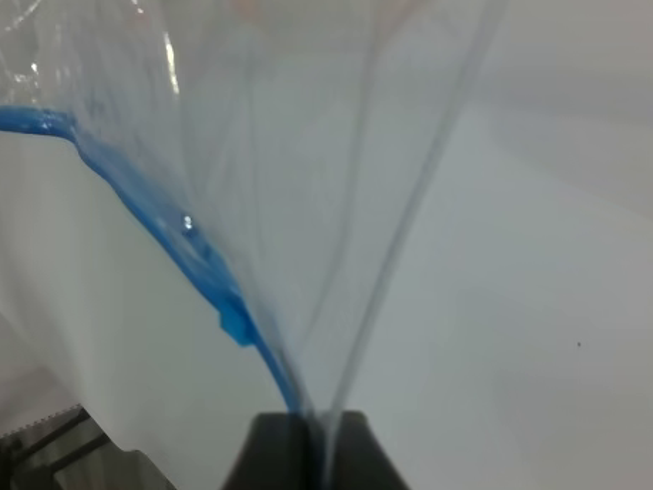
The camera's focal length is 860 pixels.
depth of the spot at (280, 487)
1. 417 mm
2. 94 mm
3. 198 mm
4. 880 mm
2
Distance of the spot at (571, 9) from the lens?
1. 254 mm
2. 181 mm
2
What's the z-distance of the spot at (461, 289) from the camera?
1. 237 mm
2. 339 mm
1
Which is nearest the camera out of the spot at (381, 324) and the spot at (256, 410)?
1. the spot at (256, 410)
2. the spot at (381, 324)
2
